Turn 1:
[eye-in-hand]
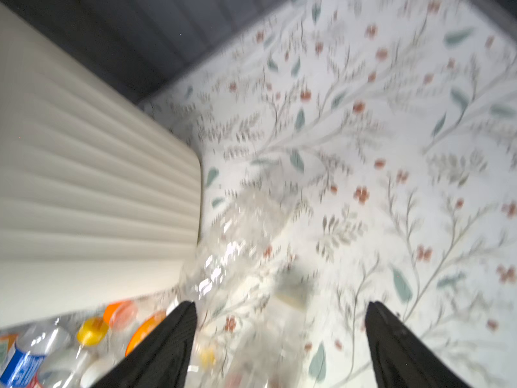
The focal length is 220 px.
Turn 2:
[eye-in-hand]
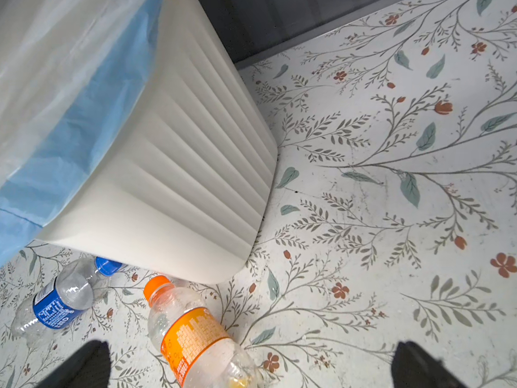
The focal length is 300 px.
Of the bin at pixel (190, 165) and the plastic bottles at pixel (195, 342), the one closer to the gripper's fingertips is the bin.
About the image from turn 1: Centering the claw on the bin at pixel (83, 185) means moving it 15 centimeters left and 2 centimeters up.
